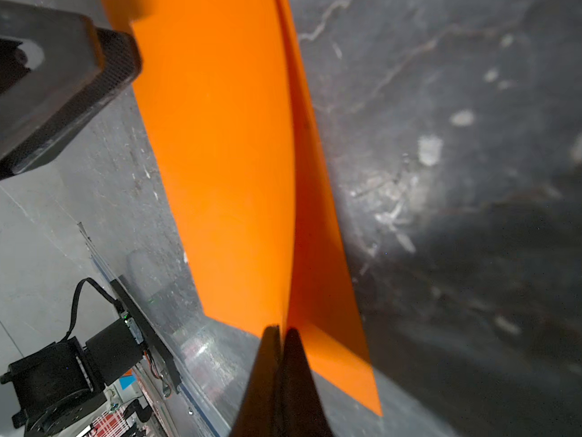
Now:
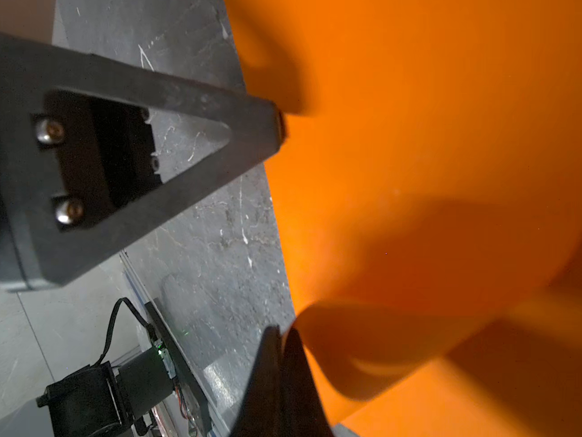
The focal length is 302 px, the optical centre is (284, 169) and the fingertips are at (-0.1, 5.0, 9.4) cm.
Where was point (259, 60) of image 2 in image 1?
out of view
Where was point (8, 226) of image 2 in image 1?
out of view
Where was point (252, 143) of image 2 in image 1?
[68, 60]
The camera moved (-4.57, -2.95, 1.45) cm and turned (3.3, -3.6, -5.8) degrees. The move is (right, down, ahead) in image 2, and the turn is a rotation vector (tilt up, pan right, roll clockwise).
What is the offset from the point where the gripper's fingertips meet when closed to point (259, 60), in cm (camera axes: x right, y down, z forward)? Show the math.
Match in image 1: out of view, so can't triangulate
Depth by eye ≈ 11.0 cm
Right of the camera ≈ -0.9 cm
Down from the camera ≈ -3.7 cm
Offset = (right, down, depth) − fingertips = (-0.9, -3.7, 11.0) − (-0.1, 5.0, 9.4) = (-0.8, -8.7, 1.6) cm
If I closed now, would that point be between the fingertips? no
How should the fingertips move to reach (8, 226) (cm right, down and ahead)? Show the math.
Match in image 1: out of view, so can't triangulate
Depth by eye ≈ 8.2 cm
Right of the camera = (x − centre x) × depth ÷ focal length = (8 − 284) × 8.2 ÷ 302 = -7.5 cm
Down from the camera = (y − centre y) × depth ÷ focal length = (226 − 169) × 8.2 ÷ 302 = 1.5 cm
Offset = (right, down, depth) − fingertips = (-7.5, 1.5, 8.2) − (-0.1, 5.0, 9.4) = (-7.4, -3.5, -1.2) cm
If I closed now, would that point be between the fingertips? no
